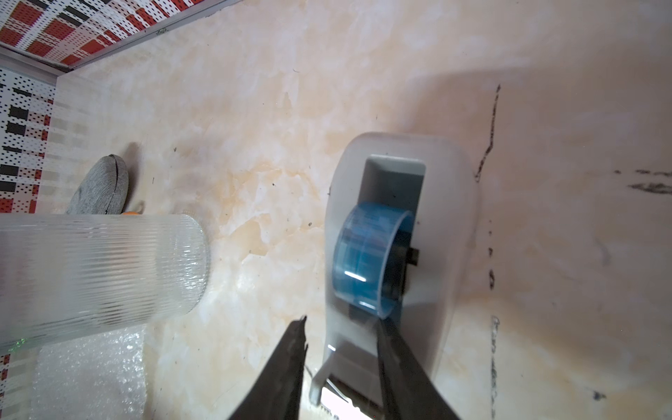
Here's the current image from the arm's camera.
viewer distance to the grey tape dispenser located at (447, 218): 7.8 cm.
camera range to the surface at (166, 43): 29.3 cm.
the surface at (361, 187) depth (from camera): 9.1 cm.
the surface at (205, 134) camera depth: 22.9 cm.
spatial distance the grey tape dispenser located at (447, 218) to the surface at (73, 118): 63.6 cm.
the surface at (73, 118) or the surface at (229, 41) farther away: The surface at (73, 118).
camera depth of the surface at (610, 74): 10.0 cm.
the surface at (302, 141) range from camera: 17.3 cm.
